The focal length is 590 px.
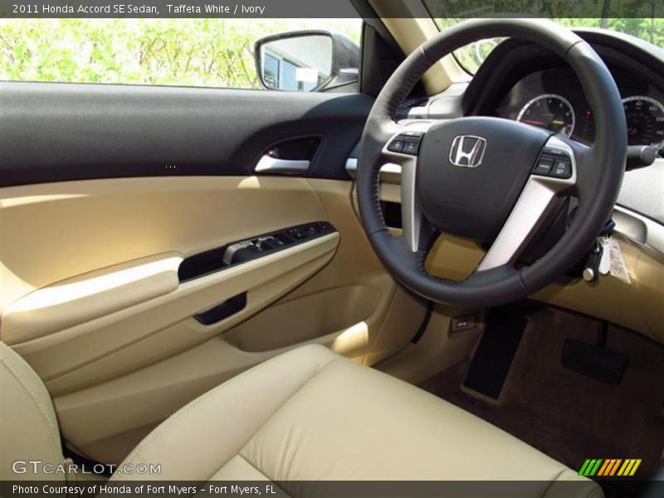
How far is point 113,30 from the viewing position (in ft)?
4.74

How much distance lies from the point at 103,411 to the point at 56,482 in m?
0.49

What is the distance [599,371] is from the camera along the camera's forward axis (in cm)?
163

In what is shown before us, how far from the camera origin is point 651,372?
1599mm

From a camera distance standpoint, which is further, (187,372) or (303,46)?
(303,46)

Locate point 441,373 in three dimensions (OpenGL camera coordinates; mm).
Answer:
(348, -392, -1853)

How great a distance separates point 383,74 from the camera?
5.38ft

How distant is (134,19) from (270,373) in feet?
3.10

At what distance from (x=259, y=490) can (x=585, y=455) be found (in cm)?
107

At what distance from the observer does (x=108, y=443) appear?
1.27 m

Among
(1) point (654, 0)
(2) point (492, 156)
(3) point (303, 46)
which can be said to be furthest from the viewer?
(3) point (303, 46)

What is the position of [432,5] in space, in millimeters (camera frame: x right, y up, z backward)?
(256, 619, -1489)

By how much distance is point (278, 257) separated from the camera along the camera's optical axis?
1.44 m

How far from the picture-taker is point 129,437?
130cm

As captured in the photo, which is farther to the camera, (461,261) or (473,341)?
(473,341)

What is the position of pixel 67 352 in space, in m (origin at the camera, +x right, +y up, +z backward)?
(-0.52, -0.20, -1.16)

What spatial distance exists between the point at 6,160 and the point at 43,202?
10 cm

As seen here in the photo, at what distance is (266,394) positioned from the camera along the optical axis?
104 cm

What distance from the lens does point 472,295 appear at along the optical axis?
97 centimetres

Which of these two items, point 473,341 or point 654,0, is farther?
point 473,341

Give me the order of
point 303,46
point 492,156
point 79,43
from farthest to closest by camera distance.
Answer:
1. point 303,46
2. point 79,43
3. point 492,156

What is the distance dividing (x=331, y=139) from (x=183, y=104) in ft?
1.29

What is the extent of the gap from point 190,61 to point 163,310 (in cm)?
68
